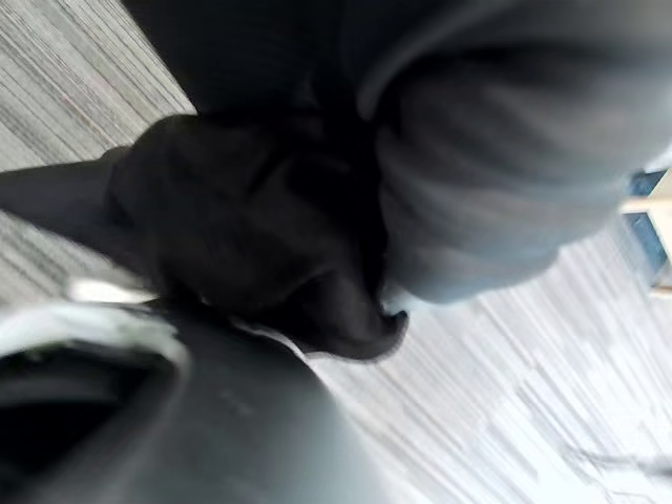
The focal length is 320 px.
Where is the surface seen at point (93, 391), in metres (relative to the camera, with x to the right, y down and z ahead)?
(-0.068, 0.035, 0.086)

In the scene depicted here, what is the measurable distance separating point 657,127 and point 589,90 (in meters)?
0.031

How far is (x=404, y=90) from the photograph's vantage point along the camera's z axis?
2.77 inches

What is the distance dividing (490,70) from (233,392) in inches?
4.09

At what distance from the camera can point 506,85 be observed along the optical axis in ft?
0.201

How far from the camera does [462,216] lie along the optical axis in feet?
0.265

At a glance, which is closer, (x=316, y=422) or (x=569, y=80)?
(x=569, y=80)

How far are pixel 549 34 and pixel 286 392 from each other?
11.0 centimetres

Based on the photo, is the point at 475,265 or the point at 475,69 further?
the point at 475,265

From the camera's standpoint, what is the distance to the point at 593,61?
56 mm

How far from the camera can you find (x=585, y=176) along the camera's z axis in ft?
0.235

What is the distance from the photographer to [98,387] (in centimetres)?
8.5

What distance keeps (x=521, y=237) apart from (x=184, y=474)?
0.369 ft

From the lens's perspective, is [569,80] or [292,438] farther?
[292,438]

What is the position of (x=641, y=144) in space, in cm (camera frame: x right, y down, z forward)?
(7.2, -2.8, 7.7)

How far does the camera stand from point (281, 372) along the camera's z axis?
4.21 inches

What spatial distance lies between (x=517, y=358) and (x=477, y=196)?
4.311ft

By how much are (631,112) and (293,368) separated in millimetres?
112

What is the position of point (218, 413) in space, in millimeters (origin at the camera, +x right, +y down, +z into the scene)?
(-42, 51, 107)

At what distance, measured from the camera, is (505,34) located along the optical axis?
55 mm

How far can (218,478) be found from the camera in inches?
3.67
